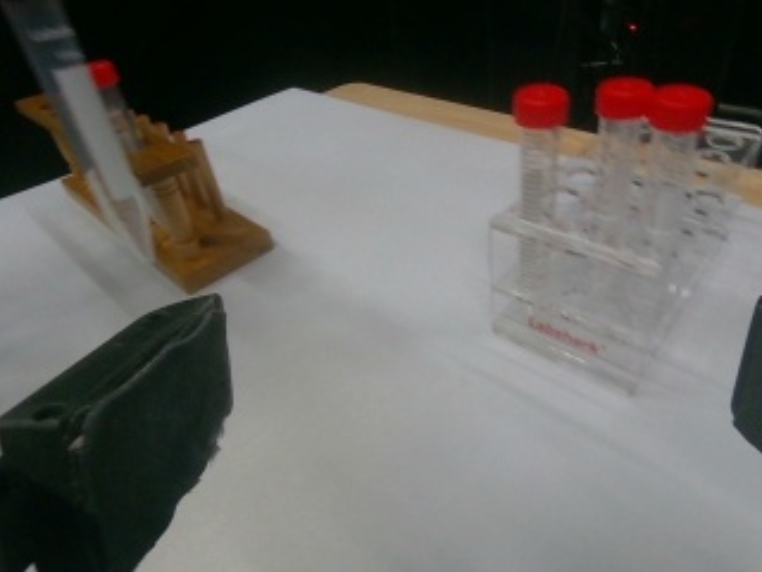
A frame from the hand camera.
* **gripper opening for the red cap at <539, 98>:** 2.0 cm
